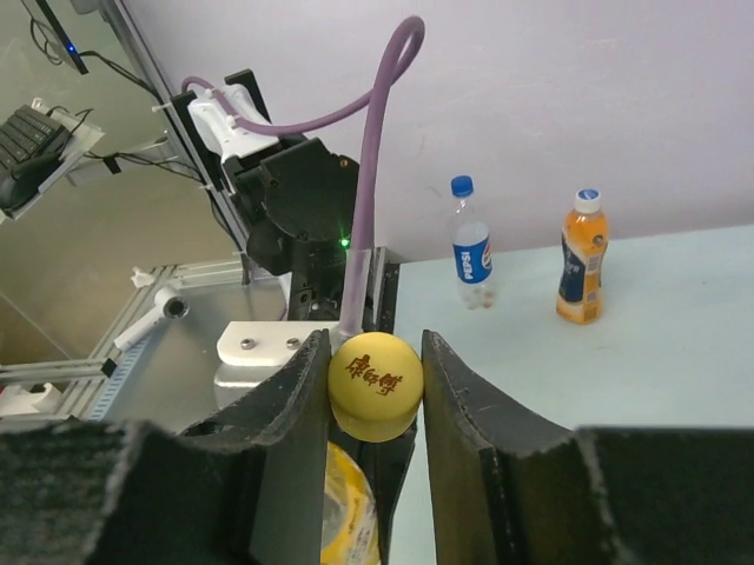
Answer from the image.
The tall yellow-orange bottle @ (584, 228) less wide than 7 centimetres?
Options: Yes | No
Yes
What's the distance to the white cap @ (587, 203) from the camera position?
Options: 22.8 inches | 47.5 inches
22.8 inches
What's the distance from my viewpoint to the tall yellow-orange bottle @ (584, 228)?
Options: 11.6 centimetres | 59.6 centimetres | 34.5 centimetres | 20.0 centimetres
59.6 centimetres
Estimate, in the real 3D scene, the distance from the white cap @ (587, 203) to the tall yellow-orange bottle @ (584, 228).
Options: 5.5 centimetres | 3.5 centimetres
3.5 centimetres
